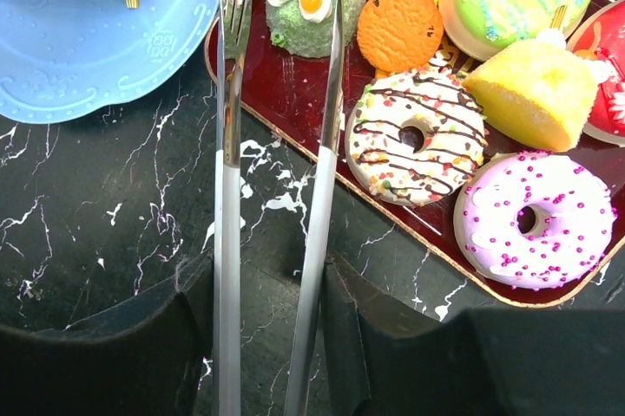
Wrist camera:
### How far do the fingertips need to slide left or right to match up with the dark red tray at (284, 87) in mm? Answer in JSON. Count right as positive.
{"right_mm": 7}

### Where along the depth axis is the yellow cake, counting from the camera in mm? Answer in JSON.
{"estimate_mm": 152}

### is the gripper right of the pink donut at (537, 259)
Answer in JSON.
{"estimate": false}

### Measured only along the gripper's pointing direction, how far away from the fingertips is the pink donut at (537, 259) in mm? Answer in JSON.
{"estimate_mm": 11}

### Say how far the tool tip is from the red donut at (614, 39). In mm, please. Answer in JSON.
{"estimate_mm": 180}

